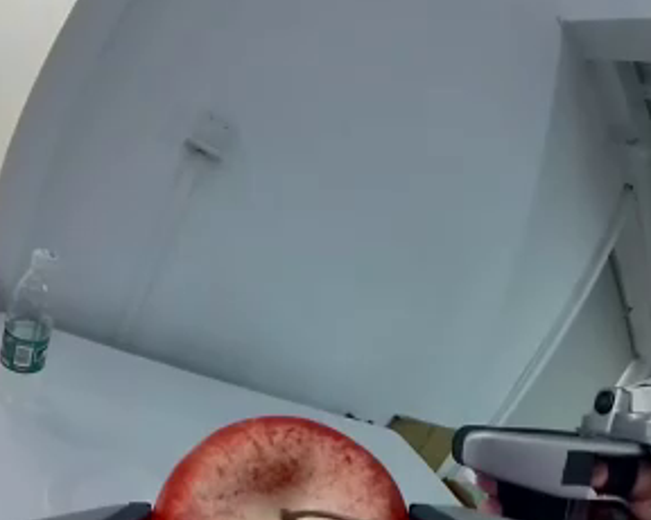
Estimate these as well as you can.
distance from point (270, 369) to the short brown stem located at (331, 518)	896 mm.
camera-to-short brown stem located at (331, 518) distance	63 mm.
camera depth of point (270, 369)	910 mm.
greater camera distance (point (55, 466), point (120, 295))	Point (120, 295).
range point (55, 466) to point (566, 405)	4234 mm.
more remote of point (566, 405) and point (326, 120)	Point (566, 405).
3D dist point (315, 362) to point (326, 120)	657 mm.
